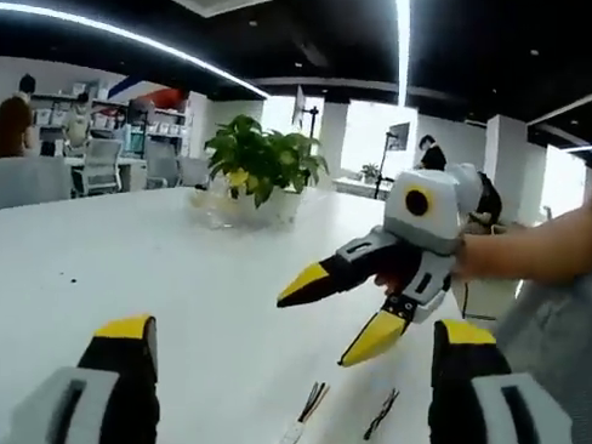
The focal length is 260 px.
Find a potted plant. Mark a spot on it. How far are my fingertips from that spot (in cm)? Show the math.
Where the fingertips would meet: at (293, 303), depth ≈ 12.4 cm
Potted plant: at (271, 165), depth ≈ 71.6 cm
Ahead = object depth − fingertip depth = 71.6 − 12.4 = 59.2 cm
Right of the fingertips ≈ -7.4 cm
Down from the fingertips ≈ -16.0 cm
Straight-line distance = √(ahead² + right² + down²) = √(59.2² + (-7.4)² + (-16.0)²) = 61.8 cm
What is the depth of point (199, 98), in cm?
626.5
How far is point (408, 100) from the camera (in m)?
5.232
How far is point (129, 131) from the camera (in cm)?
366.3
